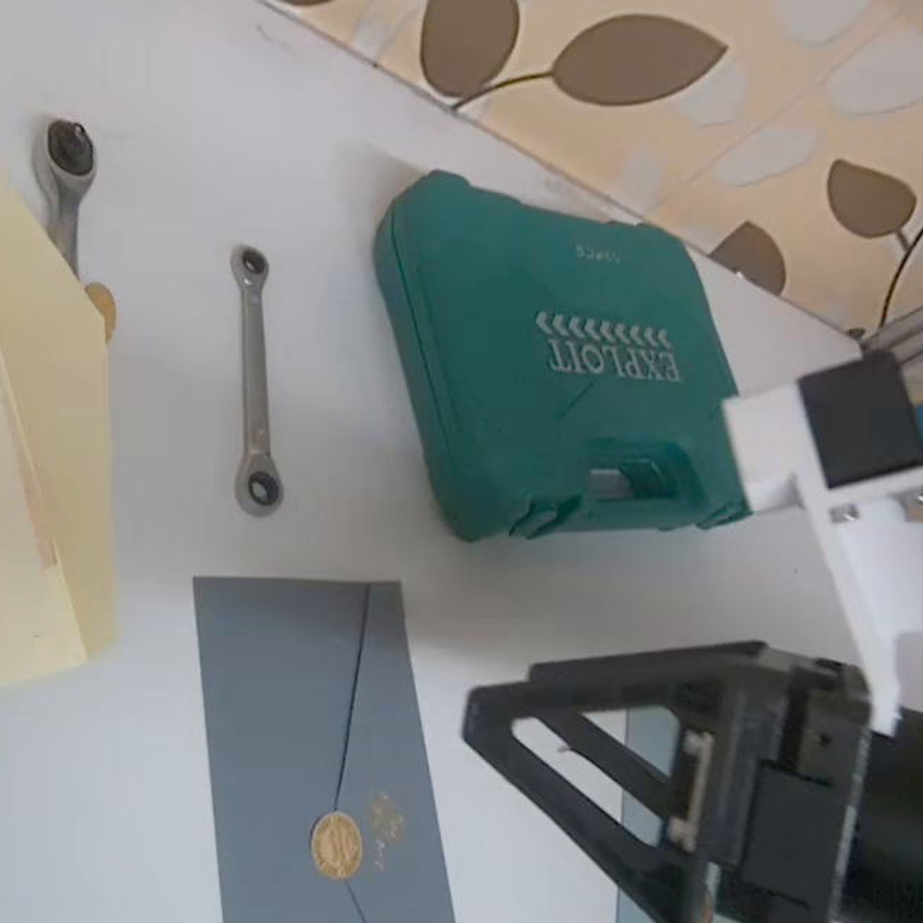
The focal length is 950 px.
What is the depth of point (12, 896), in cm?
32.9
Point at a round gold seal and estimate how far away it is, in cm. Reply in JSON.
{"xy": [339, 838], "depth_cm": 40.4}
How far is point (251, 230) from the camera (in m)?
0.509
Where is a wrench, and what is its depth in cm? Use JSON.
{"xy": [264, 491], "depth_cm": 44.8}
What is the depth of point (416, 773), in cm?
43.7
